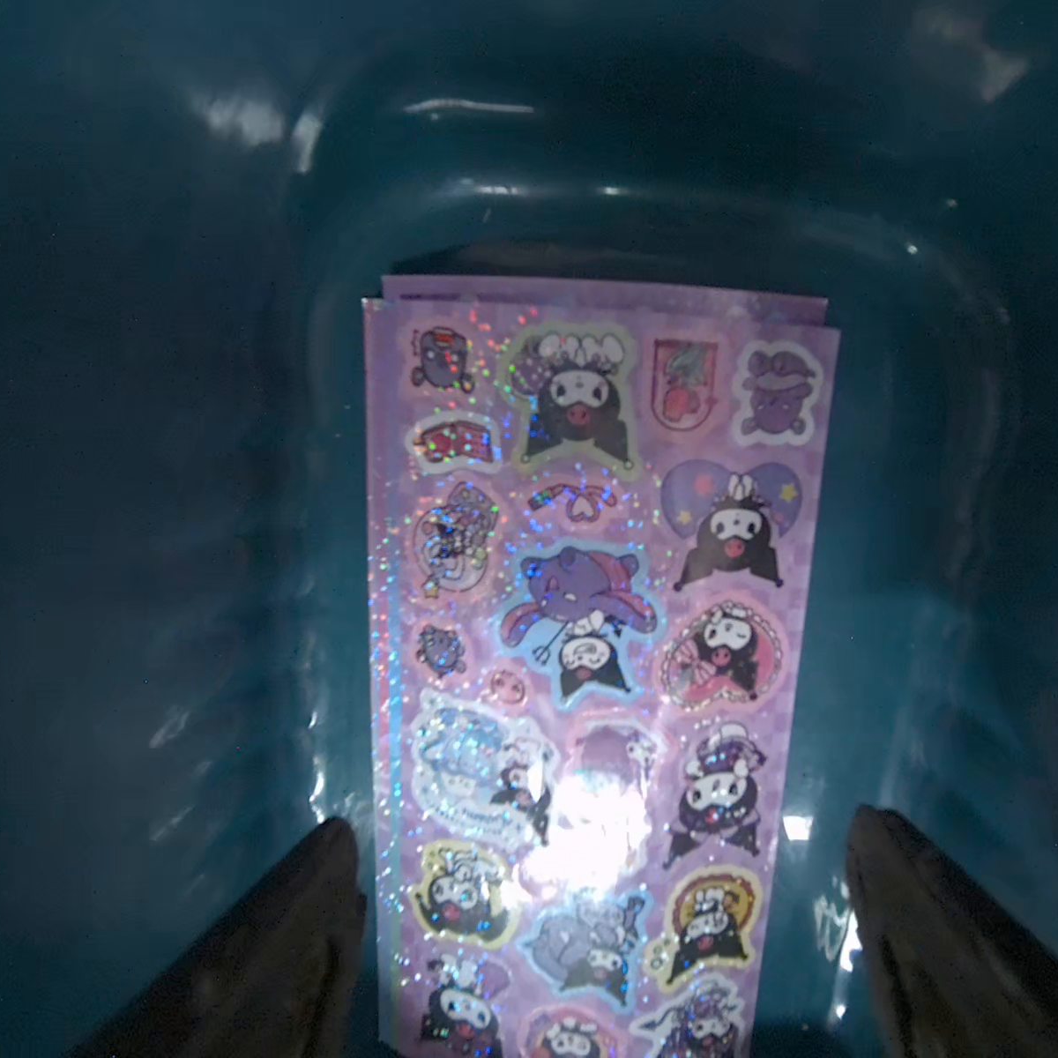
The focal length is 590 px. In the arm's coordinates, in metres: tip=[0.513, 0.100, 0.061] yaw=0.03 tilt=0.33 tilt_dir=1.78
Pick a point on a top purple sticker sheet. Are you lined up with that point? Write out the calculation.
Top purple sticker sheet: pixel (596, 482)
Spot straight below the gripper: (620, 746)
Offset right in the image ≈ -0.004 m
Offset up in the image ≈ 0.052 m
Image right, in the arm's axes = (cos(yaw), sin(yaw)) = (cos(0.03), sin(0.03)) = (1.000, 0.030)
Image up, in the arm's axes = (-sin(yaw), cos(yaw)) = (-0.030, 1.000)
Move = offset right * image right + offset up * image up = -0.004 * (1.000, 0.030) + 0.052 * (-0.030, 1.000) = (-0.006, 0.052) m
New position = tip + move = (0.513, 0.100) + (-0.006, 0.052) = (0.507, 0.152) m
Distance to move = sqrt((-0.006)^2 + 0.052^2) = 0.052 m
Lined up (within 0.02 m)? 0.052 >= 0.02, so no
